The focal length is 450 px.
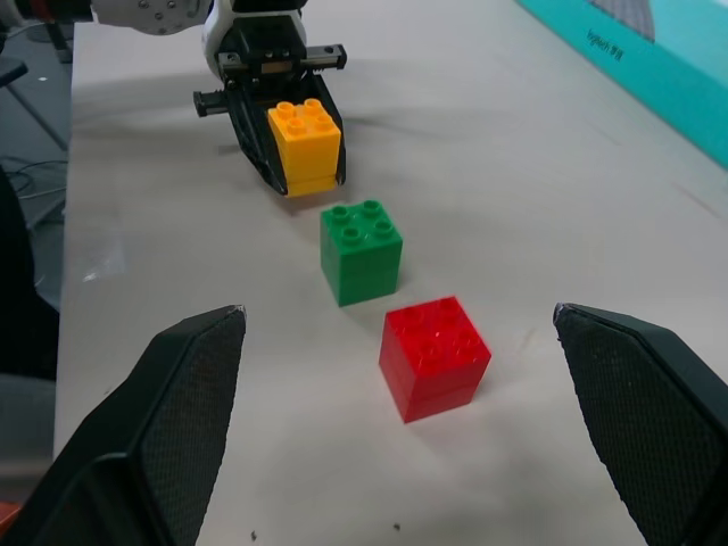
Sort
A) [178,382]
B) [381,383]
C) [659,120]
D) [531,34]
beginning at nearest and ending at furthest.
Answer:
[178,382] → [381,383] → [659,120] → [531,34]

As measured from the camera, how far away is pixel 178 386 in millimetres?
66

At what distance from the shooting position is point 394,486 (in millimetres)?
158

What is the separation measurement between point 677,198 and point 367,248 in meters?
0.227

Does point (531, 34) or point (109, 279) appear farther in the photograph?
point (531, 34)

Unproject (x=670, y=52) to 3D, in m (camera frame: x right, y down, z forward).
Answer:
(0.235, -0.165, 0.333)

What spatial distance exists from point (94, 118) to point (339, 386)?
258mm

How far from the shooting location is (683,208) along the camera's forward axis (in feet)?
0.922

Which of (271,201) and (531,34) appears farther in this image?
(531,34)

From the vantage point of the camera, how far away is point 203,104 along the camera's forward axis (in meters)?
0.266

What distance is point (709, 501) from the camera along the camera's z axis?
0.061m

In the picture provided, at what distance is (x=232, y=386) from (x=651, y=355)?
7.7 cm

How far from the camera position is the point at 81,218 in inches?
9.58

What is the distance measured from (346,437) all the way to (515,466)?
6.3 cm

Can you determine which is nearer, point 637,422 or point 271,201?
point 637,422

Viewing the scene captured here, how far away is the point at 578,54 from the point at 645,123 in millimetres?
125

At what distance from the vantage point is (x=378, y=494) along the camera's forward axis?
15.6cm

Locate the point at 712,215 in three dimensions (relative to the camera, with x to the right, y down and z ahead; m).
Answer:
(0.223, -0.036, 0.278)

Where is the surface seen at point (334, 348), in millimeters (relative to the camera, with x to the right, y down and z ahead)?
(-10, 33, 197)

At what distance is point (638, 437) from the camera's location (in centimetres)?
7.3

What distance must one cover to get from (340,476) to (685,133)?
0.353m

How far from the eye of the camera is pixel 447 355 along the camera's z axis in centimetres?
15.8

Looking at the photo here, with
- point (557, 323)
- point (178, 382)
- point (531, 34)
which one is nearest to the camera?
point (178, 382)
